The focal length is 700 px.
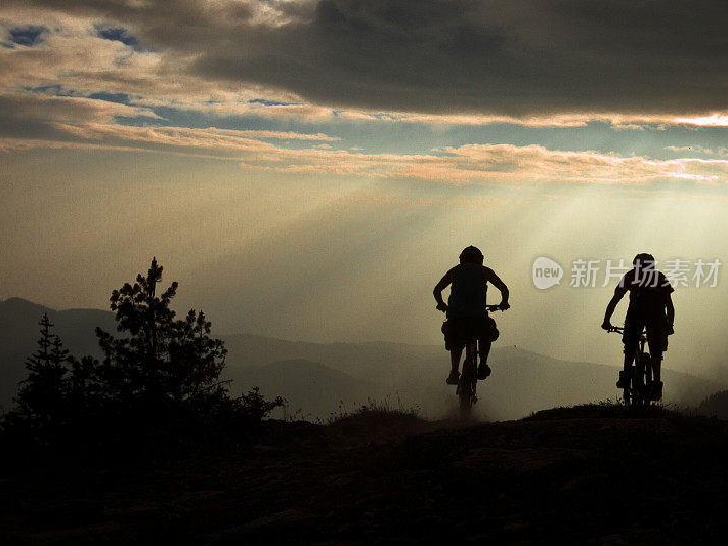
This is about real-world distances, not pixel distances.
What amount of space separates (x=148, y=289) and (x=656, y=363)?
8.20 m

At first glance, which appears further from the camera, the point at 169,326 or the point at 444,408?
the point at 444,408

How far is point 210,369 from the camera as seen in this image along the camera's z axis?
36.9 feet

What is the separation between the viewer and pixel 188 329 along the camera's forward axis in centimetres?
1150

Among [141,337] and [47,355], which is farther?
[47,355]

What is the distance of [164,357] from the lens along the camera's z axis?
11.1m

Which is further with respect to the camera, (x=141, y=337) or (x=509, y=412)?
(x=509, y=412)

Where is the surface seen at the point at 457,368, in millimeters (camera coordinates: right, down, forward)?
(1482, 1516, 11118)

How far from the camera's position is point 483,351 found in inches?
440

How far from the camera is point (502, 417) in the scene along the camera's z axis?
45.8 feet

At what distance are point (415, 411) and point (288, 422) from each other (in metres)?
2.77

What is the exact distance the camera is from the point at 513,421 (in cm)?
935

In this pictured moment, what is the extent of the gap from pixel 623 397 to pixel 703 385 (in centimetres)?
2106

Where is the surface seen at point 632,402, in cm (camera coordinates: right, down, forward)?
(434, 209, 1136)

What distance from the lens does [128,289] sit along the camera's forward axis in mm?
11114

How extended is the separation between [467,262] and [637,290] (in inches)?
109

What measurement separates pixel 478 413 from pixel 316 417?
3236 millimetres

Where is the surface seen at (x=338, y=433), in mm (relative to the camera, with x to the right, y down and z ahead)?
(-426, 2671, 11564)

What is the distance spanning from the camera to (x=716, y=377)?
60.0 m

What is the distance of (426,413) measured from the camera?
1406cm

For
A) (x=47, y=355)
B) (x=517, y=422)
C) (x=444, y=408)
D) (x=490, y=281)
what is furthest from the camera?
(x=47, y=355)

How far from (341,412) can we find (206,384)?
3238 millimetres

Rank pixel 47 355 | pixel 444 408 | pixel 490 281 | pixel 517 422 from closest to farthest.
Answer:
pixel 517 422
pixel 490 281
pixel 444 408
pixel 47 355
